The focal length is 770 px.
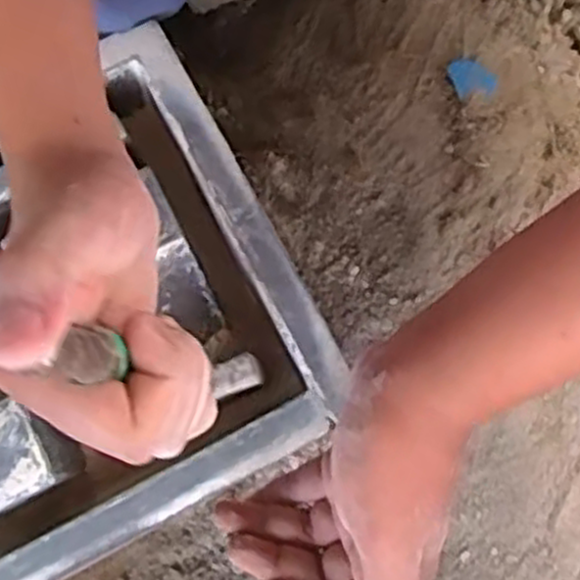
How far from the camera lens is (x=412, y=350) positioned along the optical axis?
35.3cm

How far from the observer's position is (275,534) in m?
0.413

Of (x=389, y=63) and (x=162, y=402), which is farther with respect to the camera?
(x=389, y=63)

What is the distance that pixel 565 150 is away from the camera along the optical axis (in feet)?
1.777

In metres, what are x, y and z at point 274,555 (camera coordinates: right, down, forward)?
(-0.009, 0.132, 0.407)

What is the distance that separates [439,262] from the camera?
0.518m

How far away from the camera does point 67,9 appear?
0.307 meters

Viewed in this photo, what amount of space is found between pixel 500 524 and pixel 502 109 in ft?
0.880

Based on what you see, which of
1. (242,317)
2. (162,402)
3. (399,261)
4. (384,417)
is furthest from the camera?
(399,261)

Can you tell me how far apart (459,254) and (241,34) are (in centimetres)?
22.0

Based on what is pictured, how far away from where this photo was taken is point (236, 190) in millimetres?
402

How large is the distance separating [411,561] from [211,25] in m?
0.389

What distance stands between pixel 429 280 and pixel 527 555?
174mm

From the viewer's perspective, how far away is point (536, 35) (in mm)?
552

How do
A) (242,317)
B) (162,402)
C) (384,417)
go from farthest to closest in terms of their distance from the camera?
(242,317), (384,417), (162,402)

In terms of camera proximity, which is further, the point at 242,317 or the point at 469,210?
the point at 469,210

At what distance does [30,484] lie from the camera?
37.8cm

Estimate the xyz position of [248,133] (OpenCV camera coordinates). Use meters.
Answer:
(-0.029, -0.109, 0.527)

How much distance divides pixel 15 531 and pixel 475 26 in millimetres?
446

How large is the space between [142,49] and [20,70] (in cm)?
14.2

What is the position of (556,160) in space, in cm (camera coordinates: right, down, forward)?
(18.1, -9.0, 54.1)

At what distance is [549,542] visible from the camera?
508 millimetres

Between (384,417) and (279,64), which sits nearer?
(384,417)
